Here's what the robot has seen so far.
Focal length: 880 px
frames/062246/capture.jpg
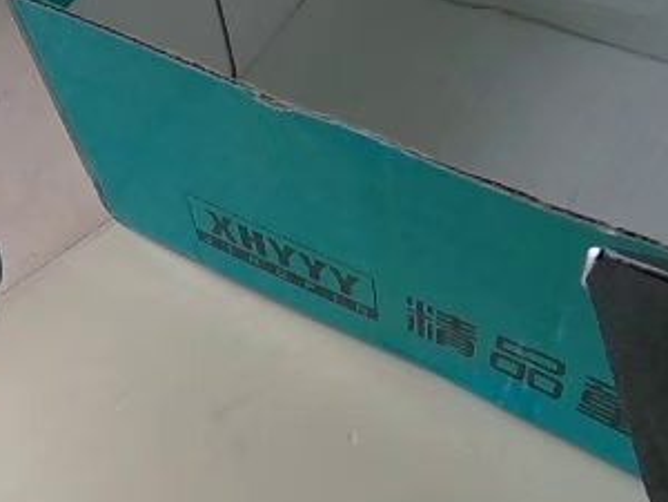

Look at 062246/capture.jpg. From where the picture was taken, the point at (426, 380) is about 23.2 cm away.
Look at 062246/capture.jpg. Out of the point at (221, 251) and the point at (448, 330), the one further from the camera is the point at (221, 251).
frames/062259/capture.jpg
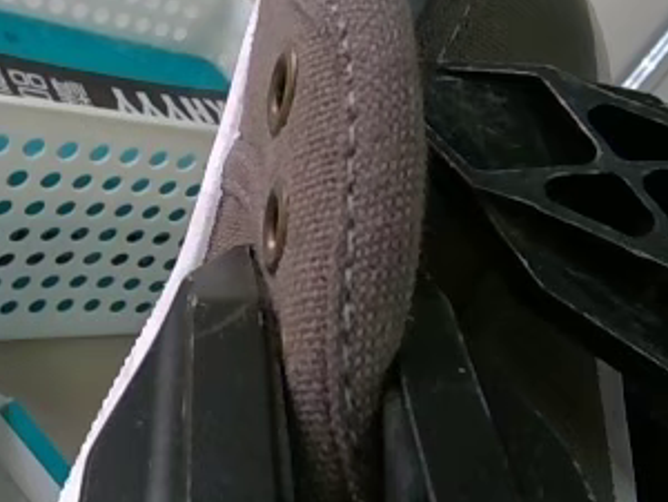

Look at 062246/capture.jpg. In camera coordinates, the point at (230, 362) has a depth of 23.9 cm.
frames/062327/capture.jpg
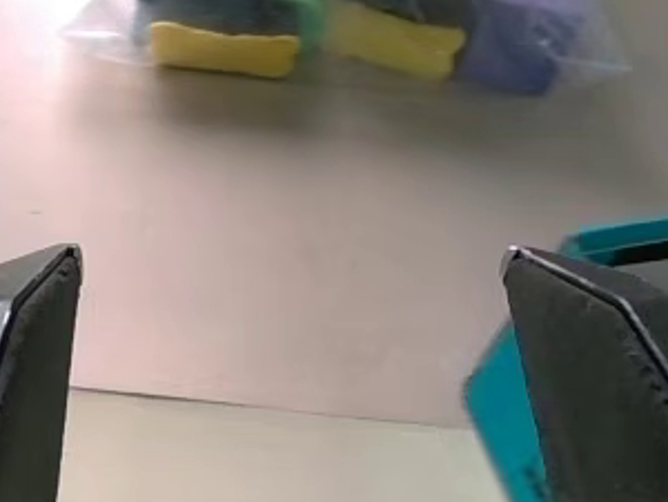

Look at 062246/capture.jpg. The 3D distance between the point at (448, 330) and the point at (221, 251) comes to 6.9 cm.
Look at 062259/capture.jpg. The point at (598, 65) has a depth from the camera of 13.2 cm.
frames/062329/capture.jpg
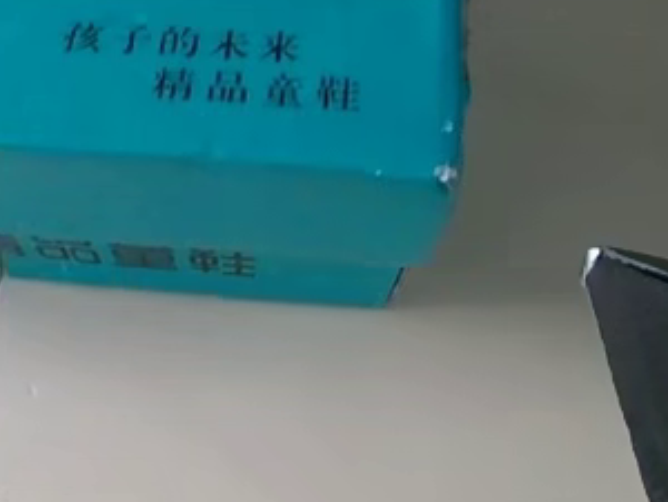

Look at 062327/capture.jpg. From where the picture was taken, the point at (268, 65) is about 42.3 cm away.
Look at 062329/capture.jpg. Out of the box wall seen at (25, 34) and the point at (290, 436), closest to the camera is the box wall seen at (25, 34).
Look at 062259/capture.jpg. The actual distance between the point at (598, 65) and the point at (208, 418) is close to 9.4 cm.
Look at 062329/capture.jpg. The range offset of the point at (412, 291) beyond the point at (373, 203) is 7.1 cm.
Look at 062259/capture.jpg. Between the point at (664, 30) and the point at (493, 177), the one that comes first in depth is the point at (493, 177).
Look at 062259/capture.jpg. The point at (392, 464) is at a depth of 6.4 cm.
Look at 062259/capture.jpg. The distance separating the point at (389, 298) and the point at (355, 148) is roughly 1.3 cm.
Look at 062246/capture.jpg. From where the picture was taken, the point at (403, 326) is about 22.0 cm away.
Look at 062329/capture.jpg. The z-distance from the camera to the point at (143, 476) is 22.0 cm.
